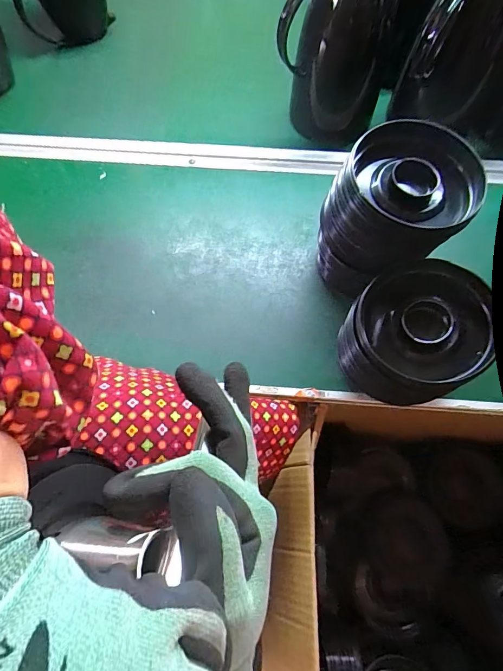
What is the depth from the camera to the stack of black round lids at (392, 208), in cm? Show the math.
Edges: (320, 277), (479, 157)
Physical span across the view ≈ 21.4 cm
Span in pixels = √((479 − 320)² + (277 − 157)²) = 199 px
Focal length ≈ 380 px
Distance = focal length × physical span ÷ span in pixels = 380 × 21.4 ÷ 199 = 40.9 cm
